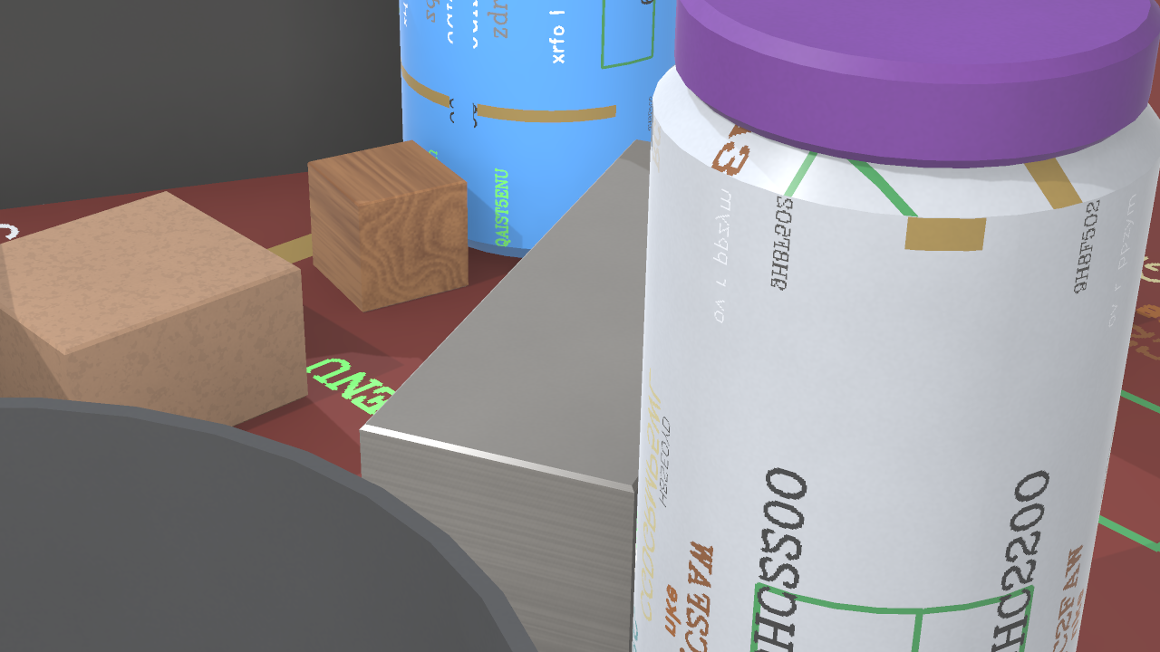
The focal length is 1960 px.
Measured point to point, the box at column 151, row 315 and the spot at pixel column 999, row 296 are 22.9 cm apart.
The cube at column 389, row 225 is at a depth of 51.0 cm.
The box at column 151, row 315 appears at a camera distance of 43.9 cm.
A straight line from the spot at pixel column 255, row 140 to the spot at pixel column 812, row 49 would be 34.9 cm long.
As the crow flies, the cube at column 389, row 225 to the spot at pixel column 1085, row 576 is 24.3 cm.
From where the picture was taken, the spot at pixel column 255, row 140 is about 58.6 cm away.
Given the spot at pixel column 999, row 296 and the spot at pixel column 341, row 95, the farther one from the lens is the spot at pixel column 341, row 95.
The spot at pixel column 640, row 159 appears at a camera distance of 47.3 cm.
